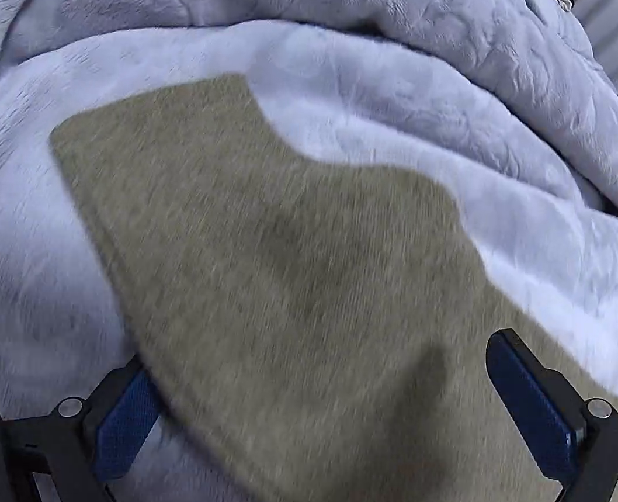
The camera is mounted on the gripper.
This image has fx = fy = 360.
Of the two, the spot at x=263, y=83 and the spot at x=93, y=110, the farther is the spot at x=263, y=83.
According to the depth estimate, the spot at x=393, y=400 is 4.0 inches from the camera.
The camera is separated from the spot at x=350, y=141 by 5.3 inches.
